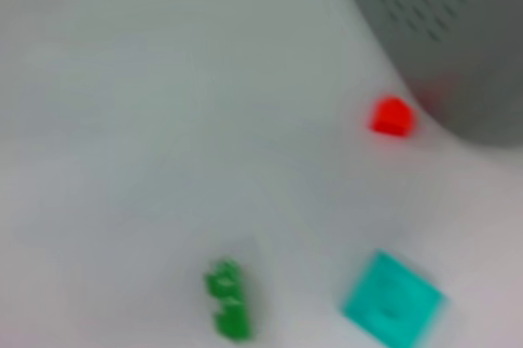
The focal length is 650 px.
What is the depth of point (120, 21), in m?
0.351
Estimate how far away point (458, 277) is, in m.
0.295
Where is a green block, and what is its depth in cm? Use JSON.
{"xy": [226, 312], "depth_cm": 28.9}
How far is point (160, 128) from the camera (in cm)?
32.8
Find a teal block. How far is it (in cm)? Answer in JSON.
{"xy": [390, 301], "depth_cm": 28.7}
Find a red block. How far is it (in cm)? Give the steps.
Location: (390, 116)
Edges: (371, 112), (415, 120)
Size in pixels = √((415 - 371)² + (120 - 112)²) = 45 px
Physical size ≈ 2.1 cm
Depth = focal length × physical size / size in pixels = 650 × 2.1 / 45 = 30.3 cm
